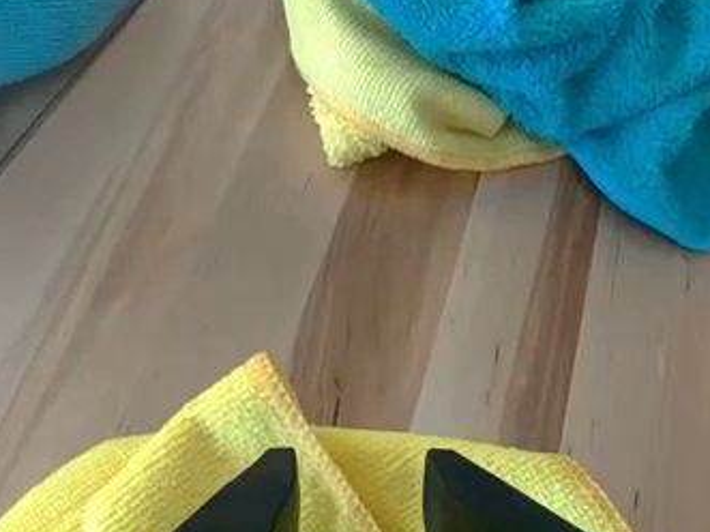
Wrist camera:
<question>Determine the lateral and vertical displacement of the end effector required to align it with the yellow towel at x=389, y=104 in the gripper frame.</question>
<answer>18 mm to the right; 59 mm up</answer>
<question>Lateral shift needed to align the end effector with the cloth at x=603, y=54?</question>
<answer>89 mm to the right</answer>
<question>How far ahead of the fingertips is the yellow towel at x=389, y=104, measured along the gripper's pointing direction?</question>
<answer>around 154 mm</answer>
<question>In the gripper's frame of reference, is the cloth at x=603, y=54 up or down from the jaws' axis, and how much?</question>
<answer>75 mm up</answer>
